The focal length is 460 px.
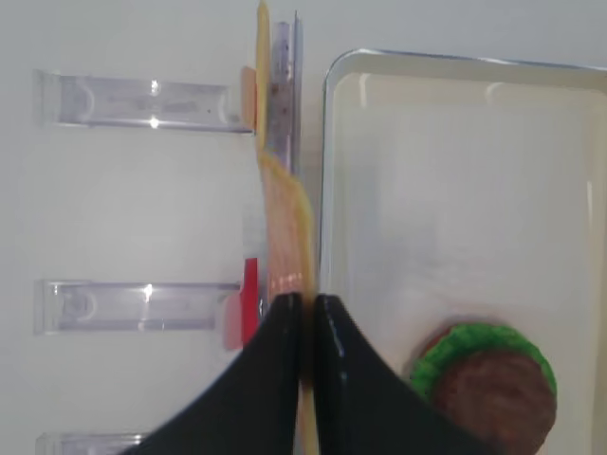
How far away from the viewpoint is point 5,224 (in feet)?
1.102

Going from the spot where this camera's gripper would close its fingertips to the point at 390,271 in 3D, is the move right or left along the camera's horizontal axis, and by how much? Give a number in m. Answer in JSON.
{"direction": "right", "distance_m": 0.067}

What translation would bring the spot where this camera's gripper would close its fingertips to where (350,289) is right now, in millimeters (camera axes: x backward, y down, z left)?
(-245, 38, -35)

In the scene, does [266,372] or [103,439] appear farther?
[103,439]

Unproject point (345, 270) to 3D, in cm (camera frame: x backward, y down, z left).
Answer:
(-36.6, 5.1, -3.2)

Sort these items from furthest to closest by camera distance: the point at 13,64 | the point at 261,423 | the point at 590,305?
the point at 590,305, the point at 13,64, the point at 261,423

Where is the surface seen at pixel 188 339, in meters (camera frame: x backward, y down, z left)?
(-0.352, 0.101, 0.088)

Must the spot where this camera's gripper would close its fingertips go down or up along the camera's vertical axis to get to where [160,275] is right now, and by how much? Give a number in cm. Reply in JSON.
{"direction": "down", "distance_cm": 2.4}

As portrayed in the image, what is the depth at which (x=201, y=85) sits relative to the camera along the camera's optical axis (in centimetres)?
34.9

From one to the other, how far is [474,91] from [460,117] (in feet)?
0.077

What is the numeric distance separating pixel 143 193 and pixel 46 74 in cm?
10.8

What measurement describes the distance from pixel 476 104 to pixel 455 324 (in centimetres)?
17.7

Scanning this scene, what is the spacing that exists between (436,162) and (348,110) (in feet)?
0.269

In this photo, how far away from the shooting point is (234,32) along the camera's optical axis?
1.152 feet

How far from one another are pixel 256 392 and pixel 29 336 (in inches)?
13.12

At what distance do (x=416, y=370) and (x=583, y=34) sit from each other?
296 millimetres

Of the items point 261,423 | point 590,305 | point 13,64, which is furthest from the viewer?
point 590,305

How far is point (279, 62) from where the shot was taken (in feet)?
1.159

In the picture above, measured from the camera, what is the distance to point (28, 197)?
33.7cm

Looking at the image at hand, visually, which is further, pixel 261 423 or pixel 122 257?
pixel 122 257

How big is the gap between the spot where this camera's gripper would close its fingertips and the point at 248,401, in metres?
0.051

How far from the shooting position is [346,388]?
0.247 feet

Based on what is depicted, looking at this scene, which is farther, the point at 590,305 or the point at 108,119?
the point at 590,305

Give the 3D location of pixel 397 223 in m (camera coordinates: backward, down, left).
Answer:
(-0.369, 0.013, -0.074)

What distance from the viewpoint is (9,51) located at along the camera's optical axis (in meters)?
0.334

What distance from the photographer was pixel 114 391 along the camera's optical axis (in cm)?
34.7

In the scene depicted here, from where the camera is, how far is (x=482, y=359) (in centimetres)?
33.7
